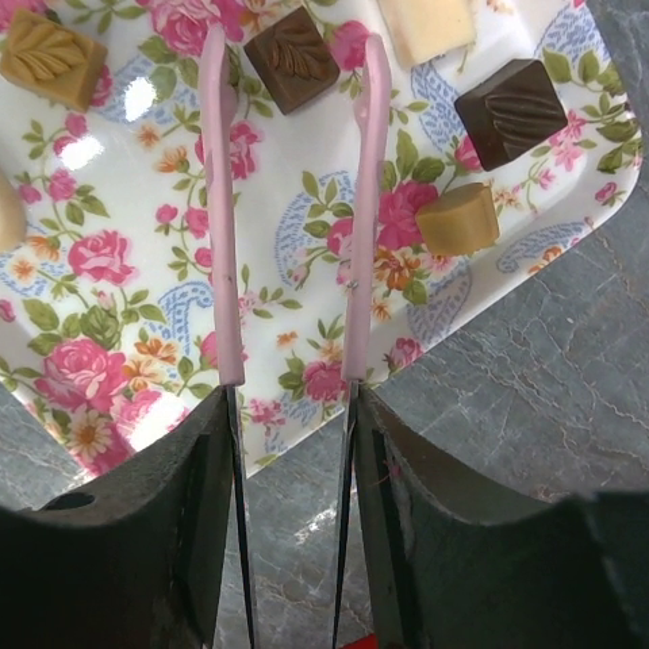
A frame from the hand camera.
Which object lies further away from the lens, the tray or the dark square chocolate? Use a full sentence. Of the tray and the dark square chocolate, the one with the larger depth is the tray.
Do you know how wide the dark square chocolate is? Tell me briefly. Edge to edge, the dark square chocolate spans 21 mm.
